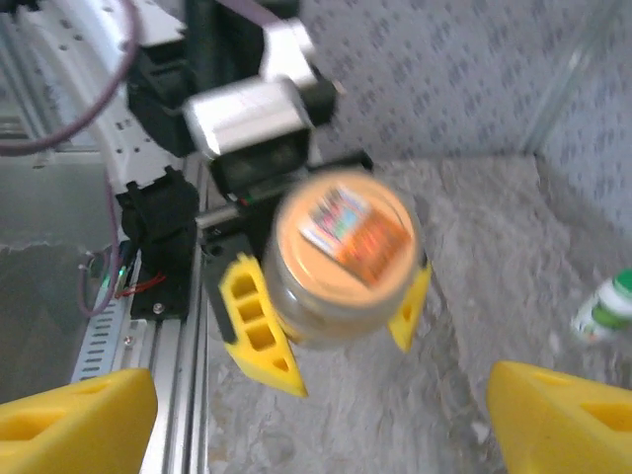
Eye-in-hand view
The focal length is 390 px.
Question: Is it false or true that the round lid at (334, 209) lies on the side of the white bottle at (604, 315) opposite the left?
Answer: false

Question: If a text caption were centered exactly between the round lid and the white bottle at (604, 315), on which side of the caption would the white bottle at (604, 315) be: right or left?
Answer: right

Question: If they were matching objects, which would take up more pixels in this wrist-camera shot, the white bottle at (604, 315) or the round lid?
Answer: the round lid

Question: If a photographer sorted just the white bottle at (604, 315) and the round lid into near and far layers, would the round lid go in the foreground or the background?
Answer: the foreground

